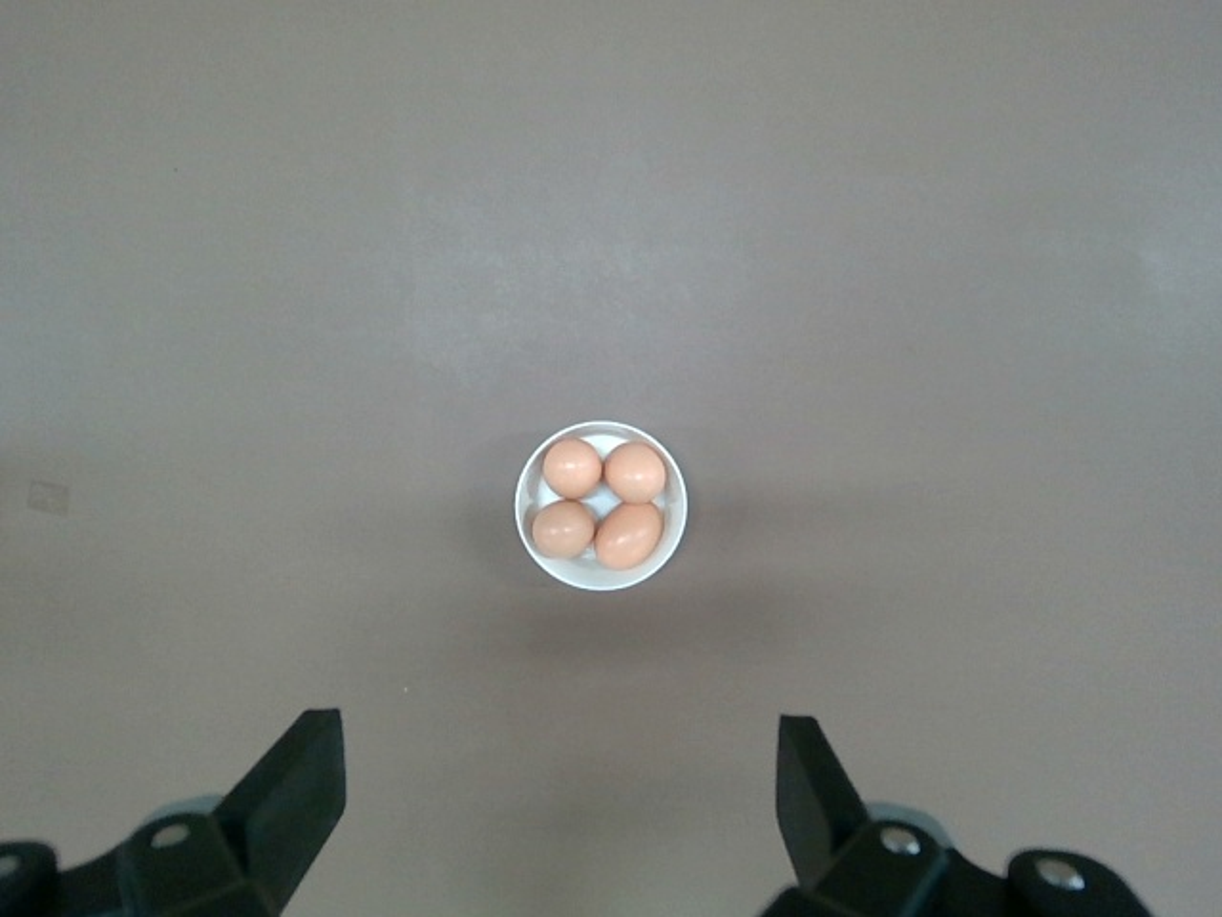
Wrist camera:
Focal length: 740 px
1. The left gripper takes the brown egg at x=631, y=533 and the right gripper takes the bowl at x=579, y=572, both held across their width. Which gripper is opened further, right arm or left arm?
Right arm.
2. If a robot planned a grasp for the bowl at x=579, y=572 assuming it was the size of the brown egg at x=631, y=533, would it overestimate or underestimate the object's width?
Underestimate.
